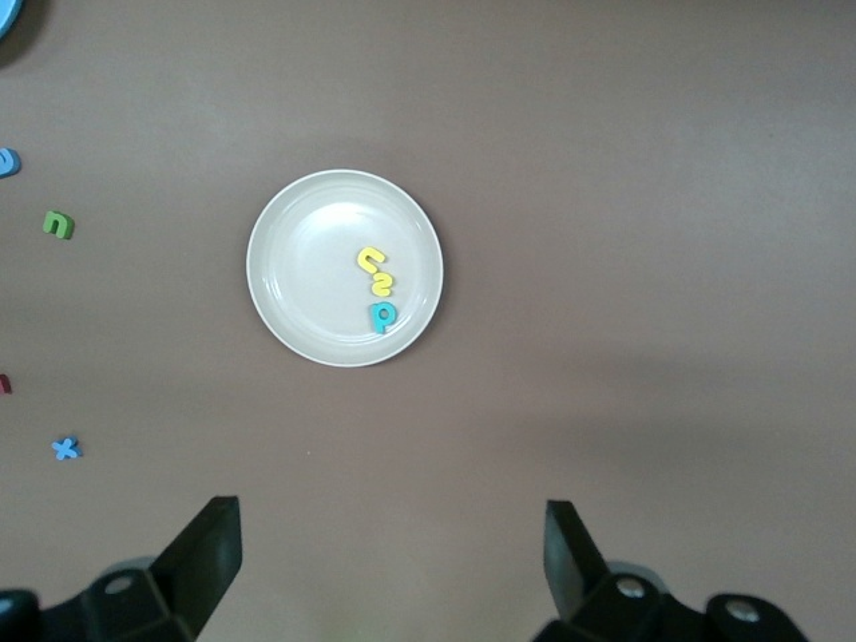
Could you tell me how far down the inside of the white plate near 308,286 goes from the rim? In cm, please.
~2.0cm
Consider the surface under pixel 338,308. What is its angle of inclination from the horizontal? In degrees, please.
~0°
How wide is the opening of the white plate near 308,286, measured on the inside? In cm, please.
~18.8cm
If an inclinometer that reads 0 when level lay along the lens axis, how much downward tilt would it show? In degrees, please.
~79°
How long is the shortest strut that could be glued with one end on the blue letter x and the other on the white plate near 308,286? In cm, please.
~27.3cm
